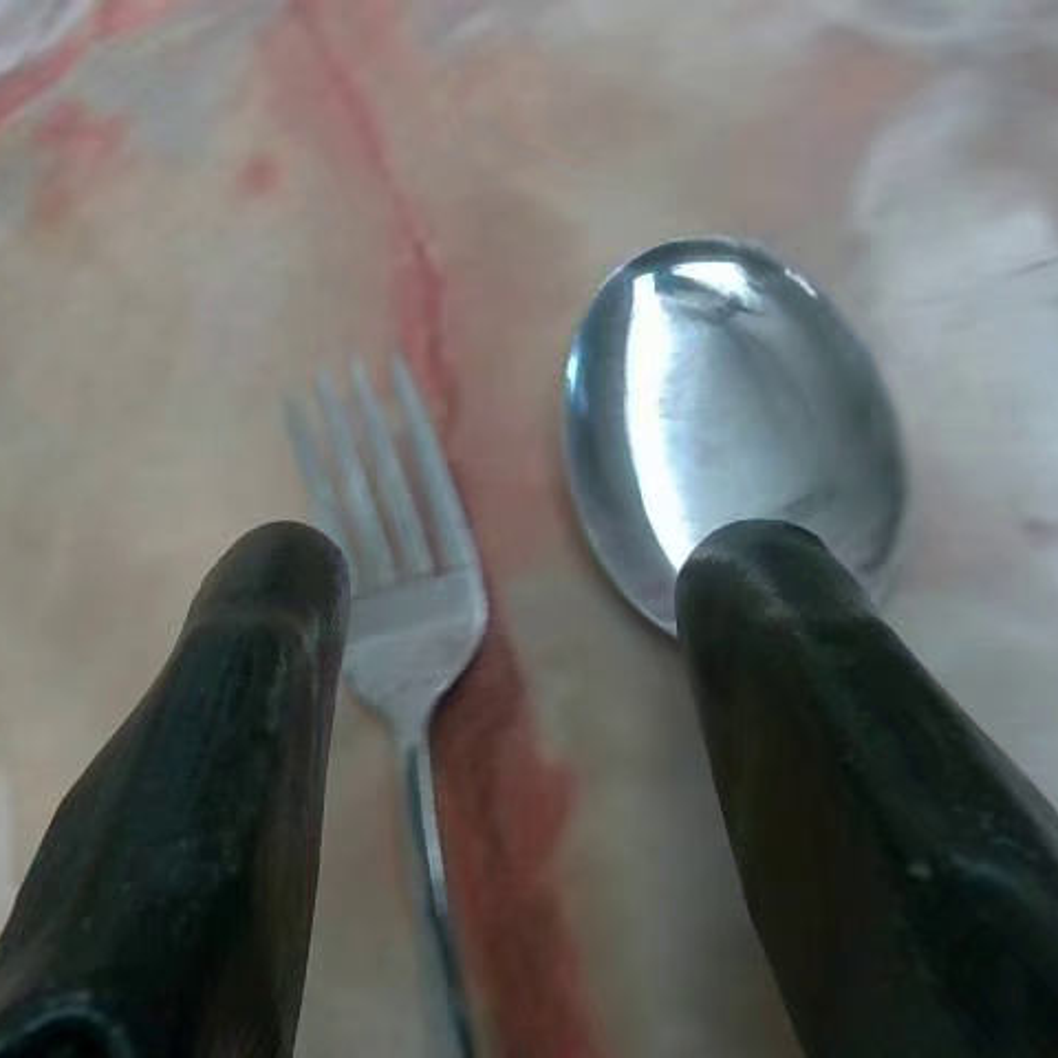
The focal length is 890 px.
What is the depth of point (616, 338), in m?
0.125
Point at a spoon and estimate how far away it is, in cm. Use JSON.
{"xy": [724, 395], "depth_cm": 12.1}
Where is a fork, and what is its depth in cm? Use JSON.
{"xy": [419, 594], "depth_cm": 12.8}
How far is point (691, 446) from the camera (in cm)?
12.2
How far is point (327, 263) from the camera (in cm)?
16.8
